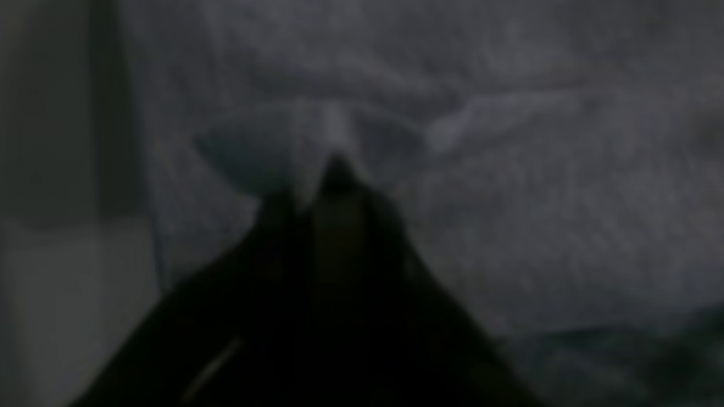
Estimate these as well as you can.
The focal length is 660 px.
From where the picture was taken, the spot at pixel (1, 61) is about 161 millimeters away.
From where the picture was taken, the spot at pixel (106, 206) is about 165 millimeters away.
From where the picture was taken, the spot at pixel (96, 118) is about 165 millimeters away.
From where the picture was taken, the spot at pixel (45, 273) is about 163 millimeters away.
From where the picture was taken, the spot at pixel (68, 191) is about 164 millimeters away.
From where the picture was taken, the spot at pixel (107, 222) is about 166 millimeters away.
Seen from the camera, the spot at pixel (100, 11) lies at a depth of 165 millimeters.
distance from the spot at pixel (100, 11) to the spot at pixel (1, 61) is roughly 27 millimeters
